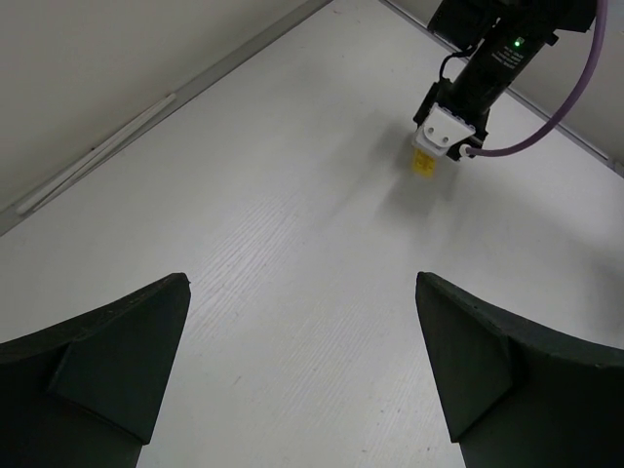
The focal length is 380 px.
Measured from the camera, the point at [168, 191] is 447 millimetres away.
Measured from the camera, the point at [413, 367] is 438 millimetres away.
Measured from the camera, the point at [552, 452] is 69 millimetres away.
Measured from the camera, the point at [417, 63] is 687 millimetres away.
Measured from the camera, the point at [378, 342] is 439 millimetres away.
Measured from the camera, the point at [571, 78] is 709 millimetres away.
